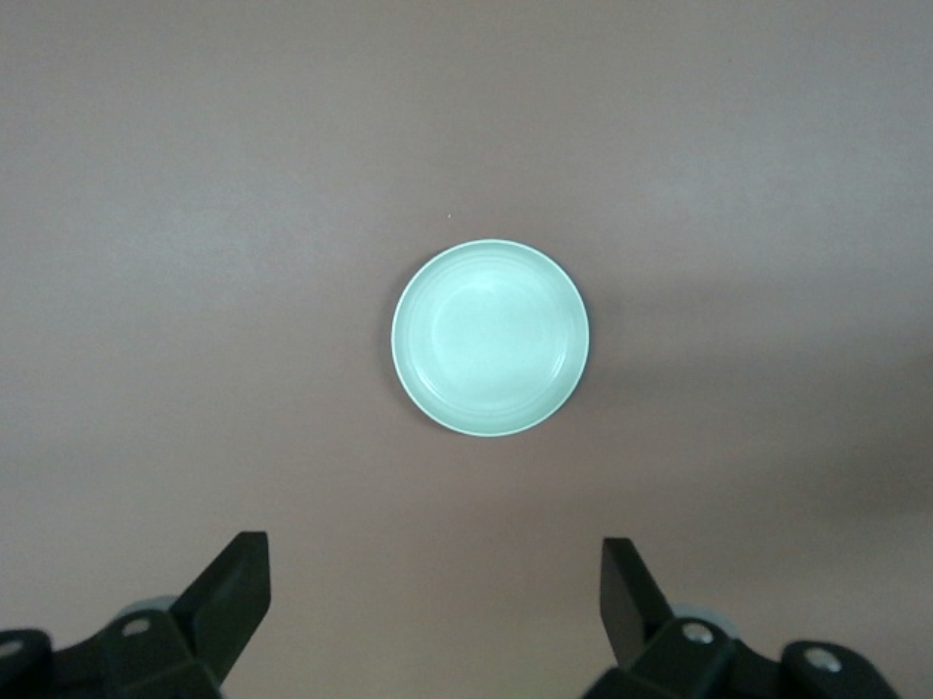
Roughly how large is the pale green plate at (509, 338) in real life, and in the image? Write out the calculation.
Actual span ≈ 18.0 cm
Edges: (392, 338), (588, 338)
Apparent span = 588 - 392 = 196 px
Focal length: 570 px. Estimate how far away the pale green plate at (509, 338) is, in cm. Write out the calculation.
Depth = focal length × actual span / apparent span = 570 × 18.0 / 196 = 52.3 cm
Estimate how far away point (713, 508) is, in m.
0.561
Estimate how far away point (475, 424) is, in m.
0.538
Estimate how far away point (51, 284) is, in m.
0.526
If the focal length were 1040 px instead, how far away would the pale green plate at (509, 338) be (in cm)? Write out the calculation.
Depth = focal length × actual span / apparent span = 1040 × 18.0 / 196 = 95.5 cm
